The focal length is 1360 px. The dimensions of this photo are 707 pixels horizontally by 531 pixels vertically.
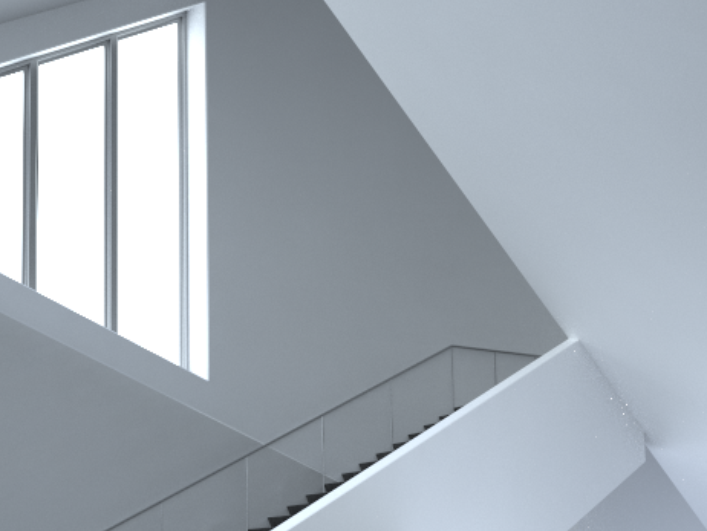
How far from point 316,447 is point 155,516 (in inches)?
124

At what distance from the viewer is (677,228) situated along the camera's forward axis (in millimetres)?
12762

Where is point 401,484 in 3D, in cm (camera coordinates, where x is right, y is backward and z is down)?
(49, -1376, 223)

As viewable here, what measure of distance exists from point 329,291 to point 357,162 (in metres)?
2.36

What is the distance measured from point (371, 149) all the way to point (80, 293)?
5.96 metres

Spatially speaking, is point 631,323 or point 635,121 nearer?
point 635,121

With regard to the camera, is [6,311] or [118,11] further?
[118,11]

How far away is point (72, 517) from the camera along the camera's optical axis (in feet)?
60.3

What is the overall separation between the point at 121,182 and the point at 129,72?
173 centimetres

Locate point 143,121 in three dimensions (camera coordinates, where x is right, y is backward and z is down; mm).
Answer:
(-3144, -21033, -2147)

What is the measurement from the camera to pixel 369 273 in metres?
22.8

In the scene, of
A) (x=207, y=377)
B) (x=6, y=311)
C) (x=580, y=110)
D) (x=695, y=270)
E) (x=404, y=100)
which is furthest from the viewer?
(x=207, y=377)

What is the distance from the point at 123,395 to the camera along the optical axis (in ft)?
63.1

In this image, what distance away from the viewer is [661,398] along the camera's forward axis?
16.5 meters

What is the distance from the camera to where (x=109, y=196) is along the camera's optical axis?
20.3 meters

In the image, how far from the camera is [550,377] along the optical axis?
16287 mm

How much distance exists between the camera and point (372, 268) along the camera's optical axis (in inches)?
900

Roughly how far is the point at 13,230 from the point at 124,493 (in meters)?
3.93

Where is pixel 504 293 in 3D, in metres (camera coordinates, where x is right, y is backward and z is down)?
(2.79, -25.01, 0.51)

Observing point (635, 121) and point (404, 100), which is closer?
point (635, 121)

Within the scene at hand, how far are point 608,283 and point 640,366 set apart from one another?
5.76 feet

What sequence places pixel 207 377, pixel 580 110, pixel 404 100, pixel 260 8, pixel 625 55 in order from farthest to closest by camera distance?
pixel 260 8
pixel 207 377
pixel 404 100
pixel 580 110
pixel 625 55

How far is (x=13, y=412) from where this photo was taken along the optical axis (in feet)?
59.3
